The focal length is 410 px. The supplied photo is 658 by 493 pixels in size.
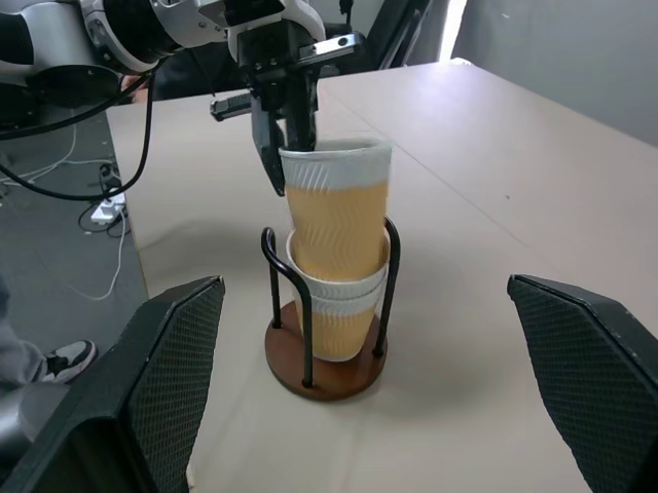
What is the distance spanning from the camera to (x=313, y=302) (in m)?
0.26

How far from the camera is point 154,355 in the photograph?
6.5 cm

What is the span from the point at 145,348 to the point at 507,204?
0.50 meters

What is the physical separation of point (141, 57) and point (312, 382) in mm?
283

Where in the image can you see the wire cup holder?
[320, 373]

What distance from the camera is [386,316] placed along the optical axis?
0.969 ft

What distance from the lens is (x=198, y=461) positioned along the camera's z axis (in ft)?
0.86

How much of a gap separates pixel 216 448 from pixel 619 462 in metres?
0.26

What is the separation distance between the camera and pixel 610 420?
67mm

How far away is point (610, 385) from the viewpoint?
67 millimetres

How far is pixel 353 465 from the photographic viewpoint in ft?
0.87

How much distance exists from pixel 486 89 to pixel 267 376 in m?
0.79

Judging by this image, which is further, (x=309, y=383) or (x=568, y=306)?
(x=309, y=383)

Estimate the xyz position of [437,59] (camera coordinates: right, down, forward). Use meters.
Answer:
(0.293, -0.488, 1.048)

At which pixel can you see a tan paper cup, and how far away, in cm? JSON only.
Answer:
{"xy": [338, 324], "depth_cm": 27.0}

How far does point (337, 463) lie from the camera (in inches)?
10.44

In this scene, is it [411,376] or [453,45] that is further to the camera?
[453,45]

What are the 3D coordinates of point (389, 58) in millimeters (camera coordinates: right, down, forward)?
(189, -548, 1173)

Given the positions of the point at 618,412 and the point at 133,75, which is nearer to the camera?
the point at 618,412
